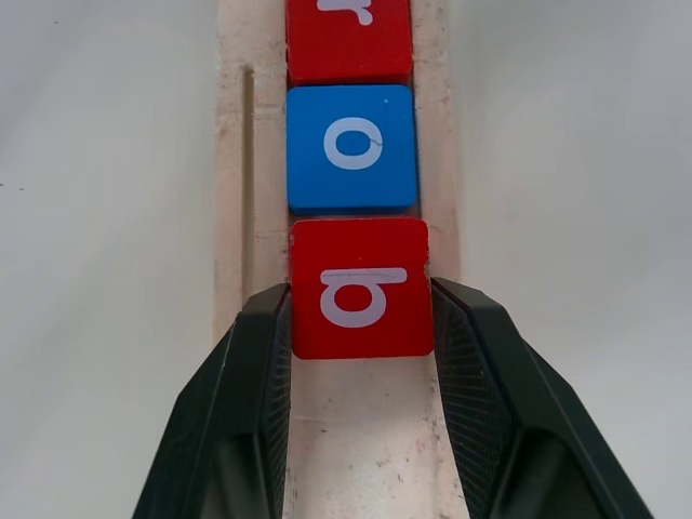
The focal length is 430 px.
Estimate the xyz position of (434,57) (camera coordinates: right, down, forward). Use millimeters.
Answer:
(26, -54, 115)

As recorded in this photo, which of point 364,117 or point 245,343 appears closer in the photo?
point 245,343

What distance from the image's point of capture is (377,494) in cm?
10.2

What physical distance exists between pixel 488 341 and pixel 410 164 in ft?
0.169

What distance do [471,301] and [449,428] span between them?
1.16 inches

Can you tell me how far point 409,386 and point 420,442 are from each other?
14mm

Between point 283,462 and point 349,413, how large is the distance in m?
0.027

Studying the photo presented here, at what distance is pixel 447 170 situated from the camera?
11.6cm

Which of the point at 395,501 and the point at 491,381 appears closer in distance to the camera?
the point at 491,381

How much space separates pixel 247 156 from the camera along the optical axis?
115mm

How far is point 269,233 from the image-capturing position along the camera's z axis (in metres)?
0.109

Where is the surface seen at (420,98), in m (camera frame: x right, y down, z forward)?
(0.022, -0.043, 0.114)

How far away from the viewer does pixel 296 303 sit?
9.6 centimetres

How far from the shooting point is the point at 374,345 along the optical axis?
3.74 inches

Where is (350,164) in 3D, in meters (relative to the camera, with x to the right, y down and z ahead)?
(0.003, -0.022, 0.101)

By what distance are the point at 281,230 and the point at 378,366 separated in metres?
0.041

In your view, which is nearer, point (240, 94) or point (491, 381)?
point (491, 381)

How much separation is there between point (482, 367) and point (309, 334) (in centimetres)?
4.2

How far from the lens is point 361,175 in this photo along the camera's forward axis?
0.333 ft

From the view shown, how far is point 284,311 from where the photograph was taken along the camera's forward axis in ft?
0.287

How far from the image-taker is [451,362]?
8.4 cm
